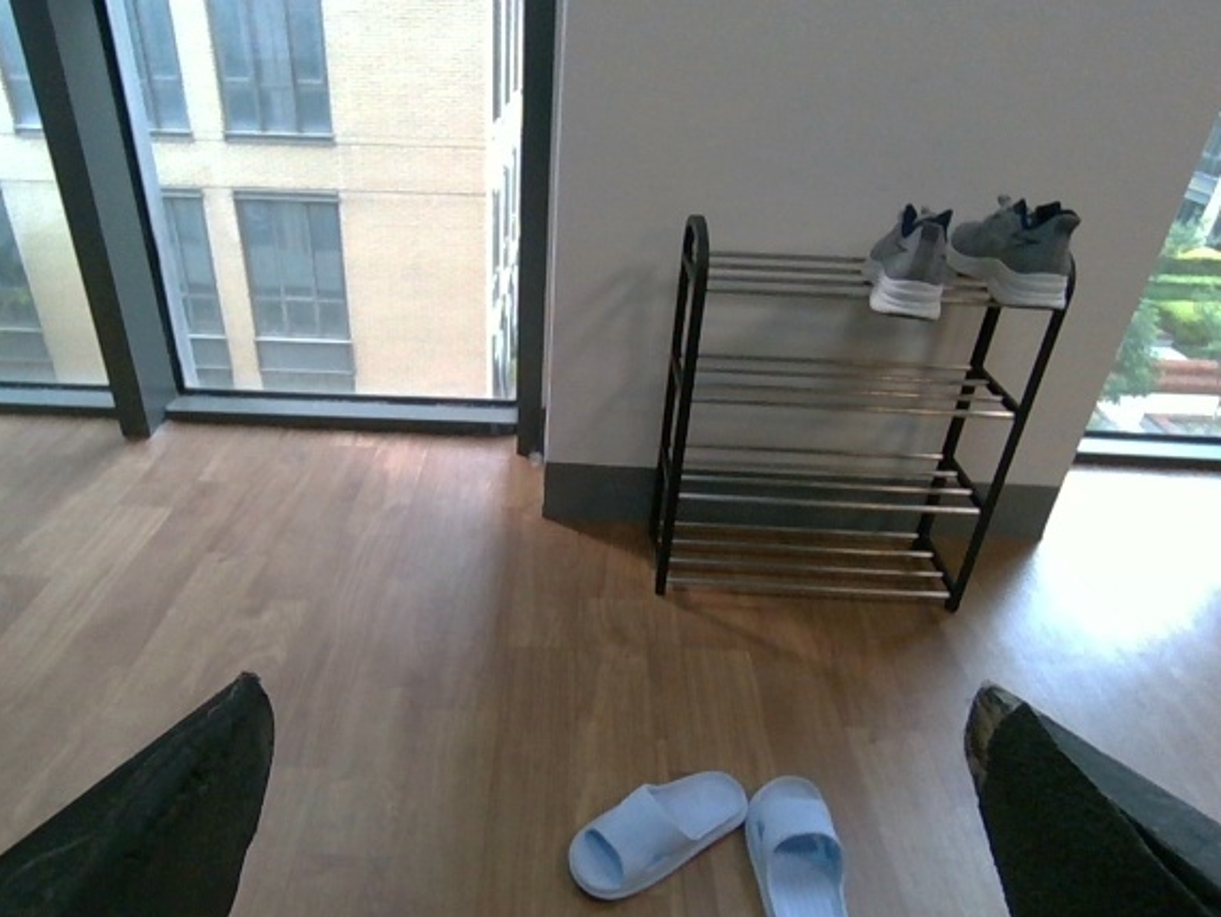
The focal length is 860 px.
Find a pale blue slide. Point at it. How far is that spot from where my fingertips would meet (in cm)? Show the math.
Where the fingertips would meet: at (609, 705), depth ≈ 10.2 cm
Pale blue slide: at (660, 825), depth ≈ 85.6 cm
Ahead = object depth - fingertip depth = 85.6 - 10.2 = 75.4 cm
Right of the fingertips ≈ 11.8 cm
Down from the fingertips ≈ 28.1 cm
Straight-line distance = √(ahead² + right² + down²) = √(75.4² + 11.8² + 28.1²) = 81.3 cm
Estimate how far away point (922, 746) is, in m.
1.003
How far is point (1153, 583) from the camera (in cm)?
125.8
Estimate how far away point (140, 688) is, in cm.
110.4
